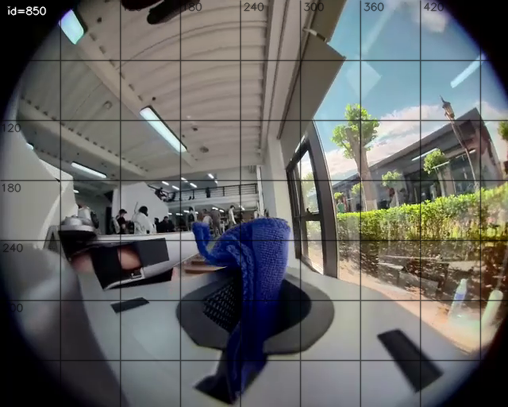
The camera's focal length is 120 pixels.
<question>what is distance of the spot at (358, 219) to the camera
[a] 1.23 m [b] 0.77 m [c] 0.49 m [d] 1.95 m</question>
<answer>[b]</answer>
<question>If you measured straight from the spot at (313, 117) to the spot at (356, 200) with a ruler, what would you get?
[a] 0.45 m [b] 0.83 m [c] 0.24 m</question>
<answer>[b]</answer>
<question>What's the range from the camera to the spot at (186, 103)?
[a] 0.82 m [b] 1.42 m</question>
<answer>[b]</answer>
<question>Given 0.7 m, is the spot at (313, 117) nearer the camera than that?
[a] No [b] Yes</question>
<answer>[a]</answer>
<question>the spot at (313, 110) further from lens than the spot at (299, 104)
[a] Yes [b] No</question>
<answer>[b]</answer>
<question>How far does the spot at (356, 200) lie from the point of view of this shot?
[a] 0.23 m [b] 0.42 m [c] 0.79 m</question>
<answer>[c]</answer>
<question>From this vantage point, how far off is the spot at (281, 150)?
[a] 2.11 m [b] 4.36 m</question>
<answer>[a]</answer>
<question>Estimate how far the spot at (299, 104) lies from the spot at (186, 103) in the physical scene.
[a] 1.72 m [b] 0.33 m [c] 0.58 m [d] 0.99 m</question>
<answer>[a]</answer>
